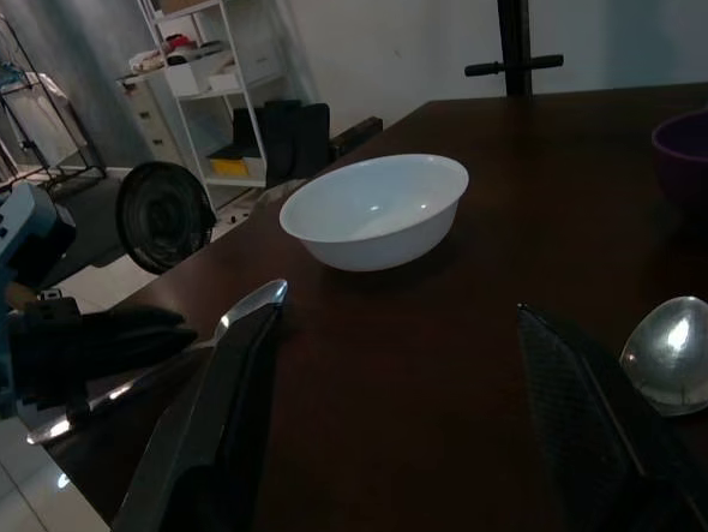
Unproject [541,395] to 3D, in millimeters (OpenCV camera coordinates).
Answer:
(34, 23, 89)

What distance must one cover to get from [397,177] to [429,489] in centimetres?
27.9

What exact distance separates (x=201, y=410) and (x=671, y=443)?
0.069m

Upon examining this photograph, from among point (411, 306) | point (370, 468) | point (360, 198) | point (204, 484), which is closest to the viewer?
point (204, 484)

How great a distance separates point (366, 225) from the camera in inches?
16.98

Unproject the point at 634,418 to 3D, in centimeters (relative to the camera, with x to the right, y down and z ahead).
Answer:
(4.2, 2.3, 7.4)

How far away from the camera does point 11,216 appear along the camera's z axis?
0.230m

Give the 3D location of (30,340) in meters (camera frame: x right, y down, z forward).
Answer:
(-0.170, 0.039, 0.254)

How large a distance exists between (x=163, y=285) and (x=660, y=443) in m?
0.450

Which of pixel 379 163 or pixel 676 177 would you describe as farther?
pixel 379 163

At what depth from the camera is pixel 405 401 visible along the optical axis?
0.270m

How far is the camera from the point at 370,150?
0.644 m

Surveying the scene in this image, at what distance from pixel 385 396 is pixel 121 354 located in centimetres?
15.9

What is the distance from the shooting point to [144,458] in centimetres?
6.8

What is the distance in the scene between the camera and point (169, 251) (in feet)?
4.366

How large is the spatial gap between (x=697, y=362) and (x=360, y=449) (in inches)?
6.25

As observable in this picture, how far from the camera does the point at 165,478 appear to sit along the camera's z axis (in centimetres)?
6.1

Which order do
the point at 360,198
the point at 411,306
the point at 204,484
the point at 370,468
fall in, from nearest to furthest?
the point at 204,484, the point at 370,468, the point at 411,306, the point at 360,198

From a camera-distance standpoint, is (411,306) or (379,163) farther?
(379,163)

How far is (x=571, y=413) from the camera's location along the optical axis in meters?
0.078

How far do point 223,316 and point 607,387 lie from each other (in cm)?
31.7

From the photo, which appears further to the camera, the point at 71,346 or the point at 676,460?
the point at 71,346

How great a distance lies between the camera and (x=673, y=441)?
0.075 m
